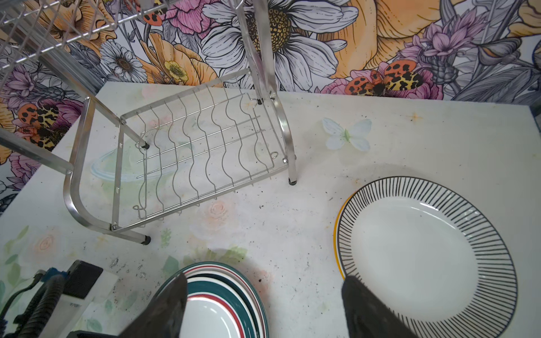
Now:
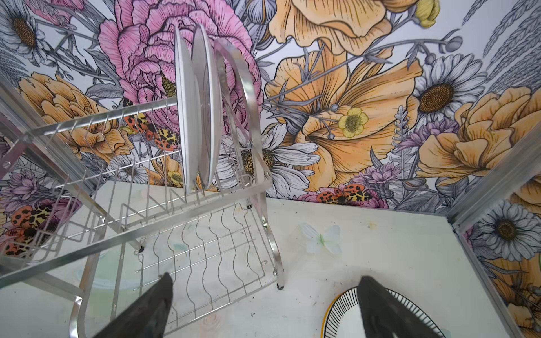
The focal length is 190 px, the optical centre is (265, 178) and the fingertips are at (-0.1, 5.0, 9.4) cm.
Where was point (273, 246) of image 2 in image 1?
[284, 126]
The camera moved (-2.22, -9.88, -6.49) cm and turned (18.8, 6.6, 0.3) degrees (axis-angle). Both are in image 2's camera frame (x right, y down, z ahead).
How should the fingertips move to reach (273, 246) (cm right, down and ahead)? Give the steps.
Match in image 1: (284, 126)
Lens distortion: small, but non-square pixels can throw off triangulation
Depth: about 34.4 cm
Right of the camera: about 1.5 cm
Down from the camera: about 11.4 cm
Offset = (right, down, depth) - fingertips = (1.5, 11.4, 34.4) - (-0.1, 5.0, 9.4) = (1.6, 6.4, 25.0) cm
Is that point where the fingertips would close? no
